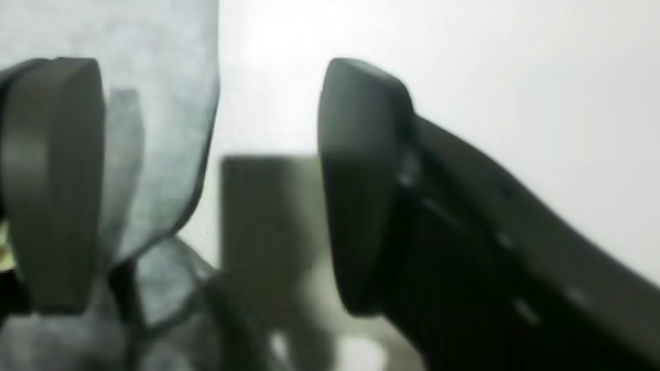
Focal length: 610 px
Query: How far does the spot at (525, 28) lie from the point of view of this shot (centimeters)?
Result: 14.4 centimeters
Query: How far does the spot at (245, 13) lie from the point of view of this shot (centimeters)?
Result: 14.2 centimeters
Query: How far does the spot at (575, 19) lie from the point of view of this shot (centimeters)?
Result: 14.4 centimeters
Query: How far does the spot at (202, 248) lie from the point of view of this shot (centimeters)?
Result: 14.1 centimeters
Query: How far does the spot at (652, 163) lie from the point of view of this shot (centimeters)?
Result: 14.7 centimeters
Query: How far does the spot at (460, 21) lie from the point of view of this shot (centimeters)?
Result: 14.4 centimeters
